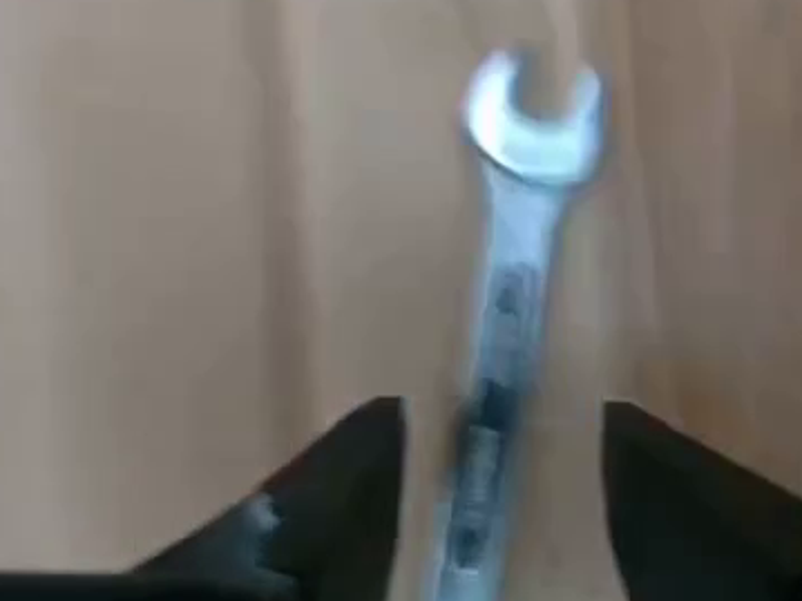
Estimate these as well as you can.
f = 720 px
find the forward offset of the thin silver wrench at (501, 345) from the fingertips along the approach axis 0.014 metres
